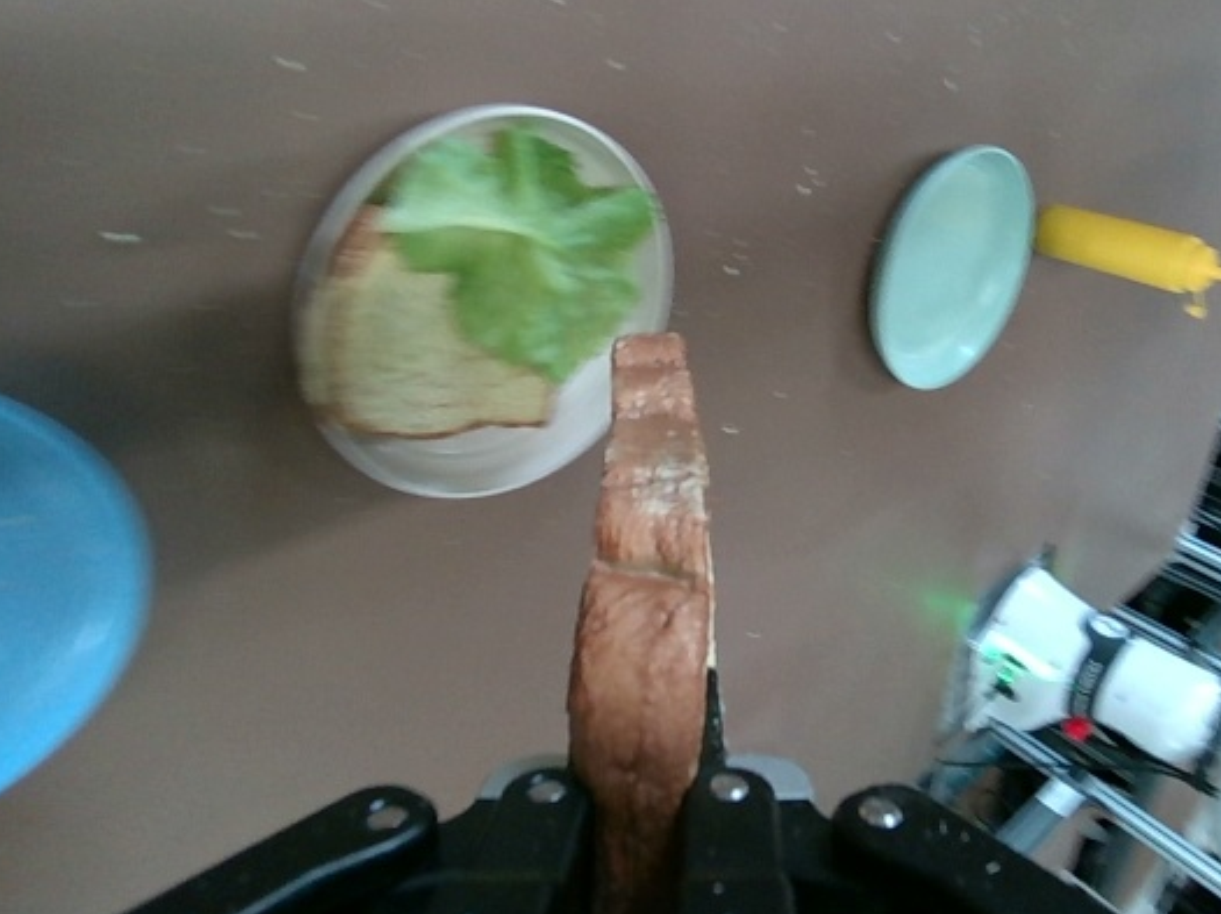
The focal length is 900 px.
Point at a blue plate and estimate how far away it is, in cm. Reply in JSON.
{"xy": [52, 529], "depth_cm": 34.9}
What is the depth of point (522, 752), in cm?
60.0
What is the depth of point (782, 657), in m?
0.788
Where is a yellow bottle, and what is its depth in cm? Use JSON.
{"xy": [1168, 261], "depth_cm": 73.2}
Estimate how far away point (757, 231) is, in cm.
57.5
